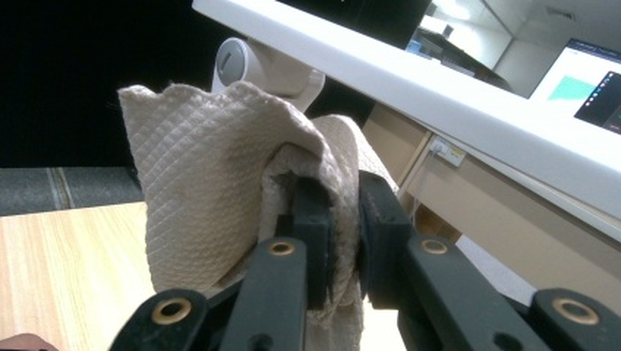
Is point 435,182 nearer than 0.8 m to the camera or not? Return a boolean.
False
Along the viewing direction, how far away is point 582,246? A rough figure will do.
It's about 1.2 m away.
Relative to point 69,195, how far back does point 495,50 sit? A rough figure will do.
Looks like 3.2 m.
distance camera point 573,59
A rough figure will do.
It's about 3.5 m away.
